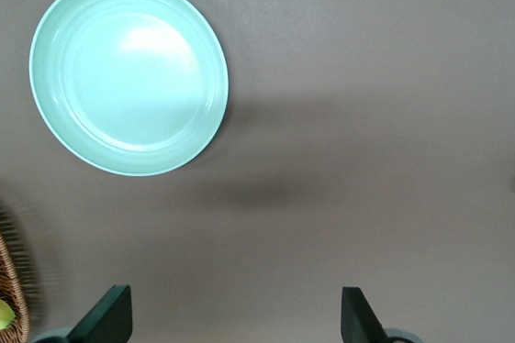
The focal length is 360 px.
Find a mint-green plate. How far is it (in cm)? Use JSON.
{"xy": [129, 78], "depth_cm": 37.1}
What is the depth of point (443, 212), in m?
0.434
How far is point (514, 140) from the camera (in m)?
0.412
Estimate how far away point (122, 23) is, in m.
0.356
